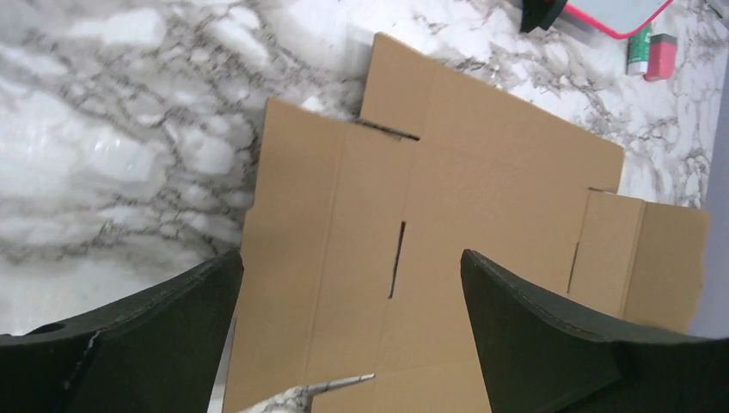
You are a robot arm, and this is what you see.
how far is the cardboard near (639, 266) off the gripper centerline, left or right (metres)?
Estimate: 0.308 metres to the right.

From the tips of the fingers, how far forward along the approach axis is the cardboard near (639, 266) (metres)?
That'd be 0.131 metres.

